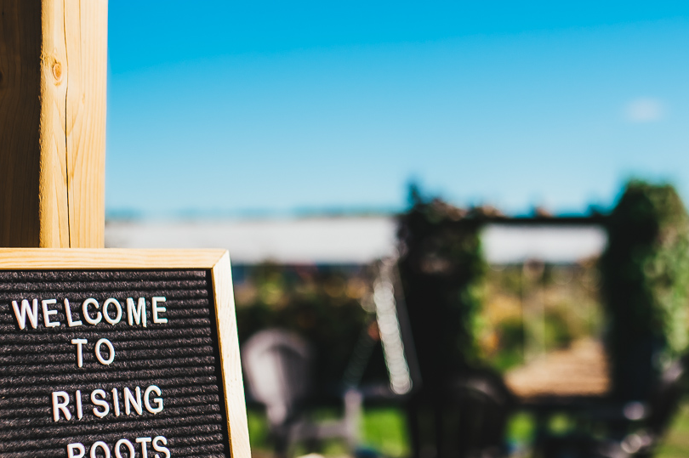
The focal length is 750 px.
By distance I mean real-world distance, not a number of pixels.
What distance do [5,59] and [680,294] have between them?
7.77m

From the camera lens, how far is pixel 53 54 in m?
1.08

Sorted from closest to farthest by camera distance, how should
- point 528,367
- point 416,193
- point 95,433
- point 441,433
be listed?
point 95,433
point 441,433
point 416,193
point 528,367

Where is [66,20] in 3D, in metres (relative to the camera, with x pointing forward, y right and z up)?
(1.09, -0.38, 0.29)

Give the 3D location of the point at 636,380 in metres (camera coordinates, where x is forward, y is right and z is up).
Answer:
(7.51, 3.02, -1.56)

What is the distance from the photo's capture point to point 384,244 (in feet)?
28.4

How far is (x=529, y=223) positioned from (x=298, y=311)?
3959 mm

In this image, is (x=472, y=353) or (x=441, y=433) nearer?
(x=441, y=433)

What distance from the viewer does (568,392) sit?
926cm

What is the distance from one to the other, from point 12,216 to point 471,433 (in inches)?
130

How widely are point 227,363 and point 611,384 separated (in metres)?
7.86

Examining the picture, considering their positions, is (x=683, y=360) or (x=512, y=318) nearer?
(x=683, y=360)

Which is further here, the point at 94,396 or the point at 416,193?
the point at 416,193

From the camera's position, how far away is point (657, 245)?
741cm

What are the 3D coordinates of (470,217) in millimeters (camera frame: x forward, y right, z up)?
(6541, 1113, 102)

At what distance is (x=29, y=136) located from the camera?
3.48 ft

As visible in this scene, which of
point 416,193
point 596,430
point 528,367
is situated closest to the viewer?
point 596,430

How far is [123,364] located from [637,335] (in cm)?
744

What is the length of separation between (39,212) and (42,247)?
0.16 ft

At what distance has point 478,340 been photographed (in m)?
7.32

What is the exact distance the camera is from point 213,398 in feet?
3.47

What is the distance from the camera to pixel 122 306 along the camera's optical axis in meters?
1.05

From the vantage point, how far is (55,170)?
107 cm
